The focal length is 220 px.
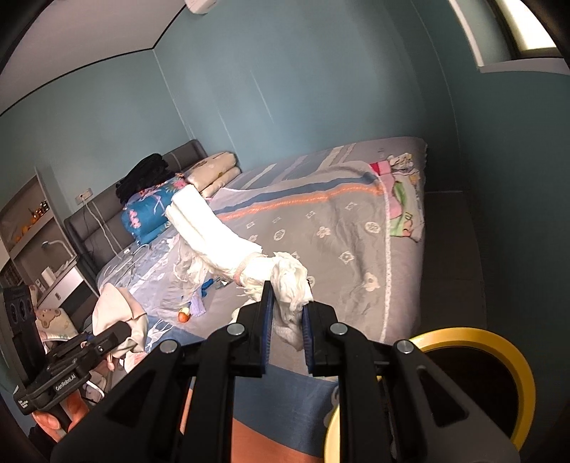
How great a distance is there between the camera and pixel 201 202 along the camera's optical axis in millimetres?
144

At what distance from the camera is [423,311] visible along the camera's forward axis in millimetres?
748

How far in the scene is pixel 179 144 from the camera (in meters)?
2.355

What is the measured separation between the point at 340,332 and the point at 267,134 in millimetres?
2062

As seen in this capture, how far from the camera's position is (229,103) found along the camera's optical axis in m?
1.867

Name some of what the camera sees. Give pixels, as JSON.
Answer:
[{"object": "yellow-rimmed bin", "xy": [513, 360]}]

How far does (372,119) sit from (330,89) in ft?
1.271

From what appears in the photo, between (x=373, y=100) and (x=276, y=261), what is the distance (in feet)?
5.229

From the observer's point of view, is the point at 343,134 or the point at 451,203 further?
the point at 343,134

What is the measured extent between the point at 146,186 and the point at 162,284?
44.12 inches

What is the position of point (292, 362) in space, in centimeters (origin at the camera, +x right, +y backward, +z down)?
(1.0, -34.2, 23.5)

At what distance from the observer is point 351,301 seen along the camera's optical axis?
407 millimetres

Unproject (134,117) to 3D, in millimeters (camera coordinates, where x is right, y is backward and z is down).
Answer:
(-1757, -1815, -1305)

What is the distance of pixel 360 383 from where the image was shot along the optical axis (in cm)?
5.1

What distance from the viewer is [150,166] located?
1.547m

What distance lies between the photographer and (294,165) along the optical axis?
163.6 centimetres

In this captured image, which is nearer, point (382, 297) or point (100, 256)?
point (382, 297)

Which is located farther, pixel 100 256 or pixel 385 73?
pixel 100 256
